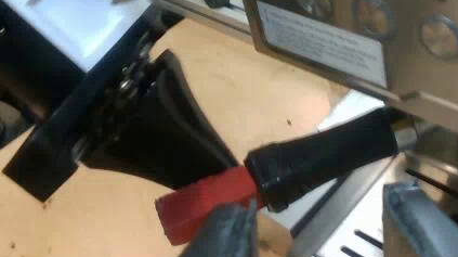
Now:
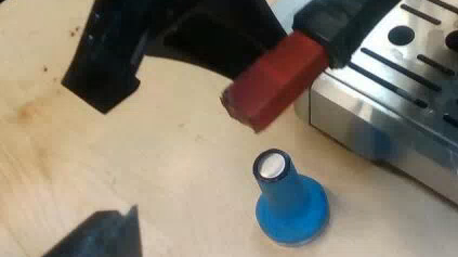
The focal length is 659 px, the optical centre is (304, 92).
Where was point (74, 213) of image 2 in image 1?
out of view
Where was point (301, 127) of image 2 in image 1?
out of view
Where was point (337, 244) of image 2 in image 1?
out of view
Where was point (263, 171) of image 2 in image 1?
out of view
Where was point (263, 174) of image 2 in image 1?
out of view
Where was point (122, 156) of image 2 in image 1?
out of view
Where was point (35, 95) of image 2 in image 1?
out of view
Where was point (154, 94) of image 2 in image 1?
out of view
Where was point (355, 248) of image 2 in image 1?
out of view
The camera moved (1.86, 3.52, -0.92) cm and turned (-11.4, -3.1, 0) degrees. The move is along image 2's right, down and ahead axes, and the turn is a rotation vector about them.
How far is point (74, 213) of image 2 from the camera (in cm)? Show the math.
Same point in image 1: out of view, so can't triangulate
Depth by eye ≈ 50.5 cm
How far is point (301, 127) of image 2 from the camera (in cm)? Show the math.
Same point in image 1: out of view, so can't triangulate
Depth by eye ≈ 51.0 cm
